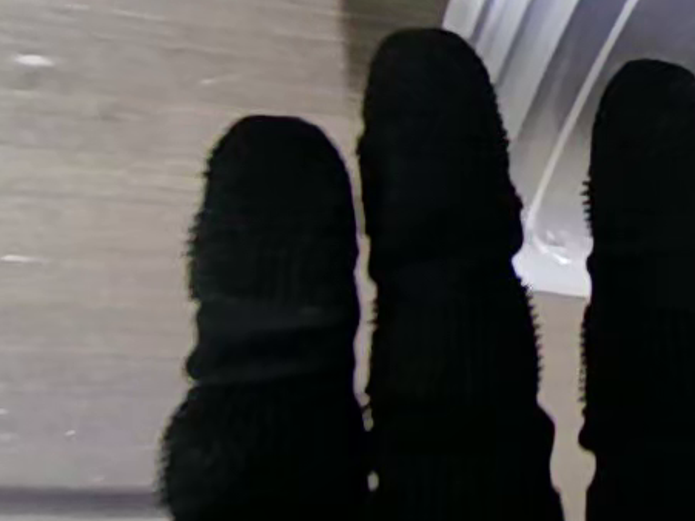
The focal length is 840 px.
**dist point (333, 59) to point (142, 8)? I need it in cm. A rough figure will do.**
Best guess: 3 cm.

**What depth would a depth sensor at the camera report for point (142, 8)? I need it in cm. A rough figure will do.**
Point (142, 8) sits about 13 cm away.

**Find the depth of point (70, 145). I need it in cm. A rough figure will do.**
Its depth is about 15 cm.

